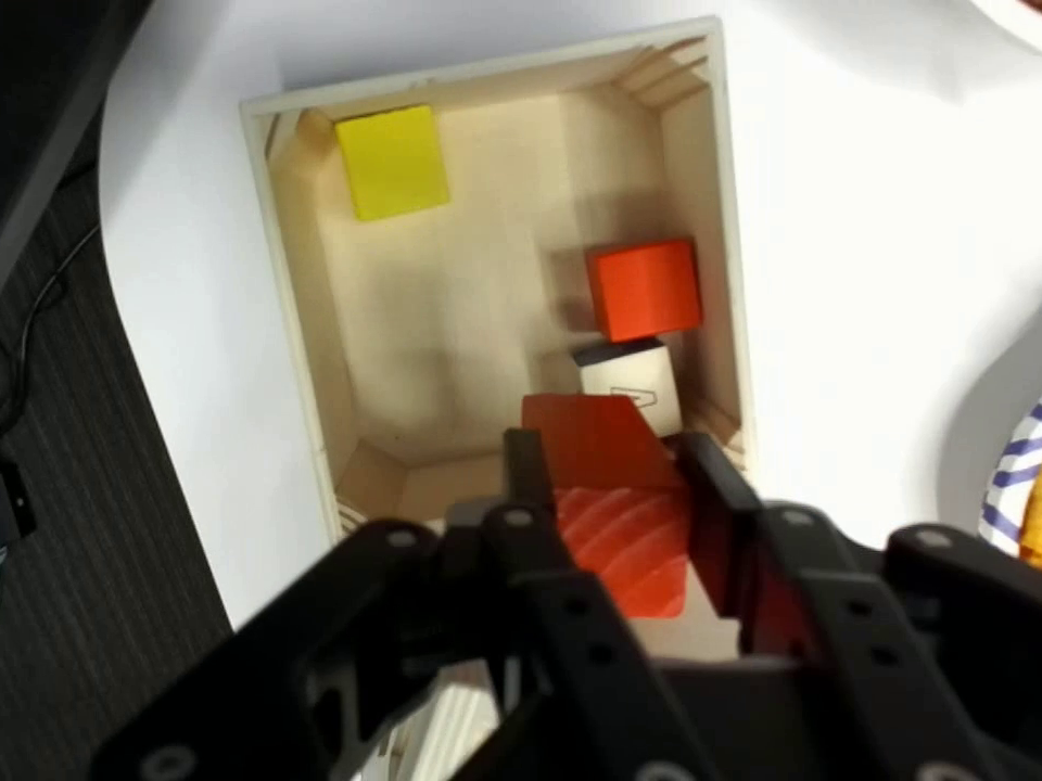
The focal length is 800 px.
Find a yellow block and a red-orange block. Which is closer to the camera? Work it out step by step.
Yellow block: at (393, 164), depth: about 24.9 cm
Red-orange block: at (619, 520), depth: about 15.3 cm
Comparison: 15.3 < 24.9
Closer to the camera: red-orange block
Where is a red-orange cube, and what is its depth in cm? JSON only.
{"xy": [647, 292], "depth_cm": 25.6}
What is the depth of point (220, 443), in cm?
29.9
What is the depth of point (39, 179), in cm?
19.5
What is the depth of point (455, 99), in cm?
25.3
